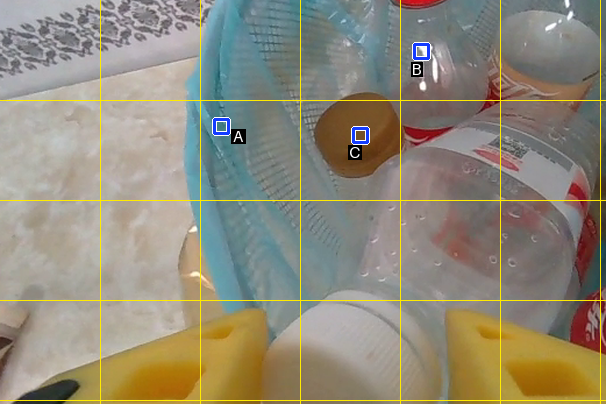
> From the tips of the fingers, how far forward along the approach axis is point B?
~6.5 in
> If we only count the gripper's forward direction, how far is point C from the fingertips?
~4.6 in
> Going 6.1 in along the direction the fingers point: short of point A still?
No
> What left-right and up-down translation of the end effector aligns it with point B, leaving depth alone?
1.3 in to the right, 0.8 in up
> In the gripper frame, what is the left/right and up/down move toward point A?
1.8 in to the left, 0.6 in up
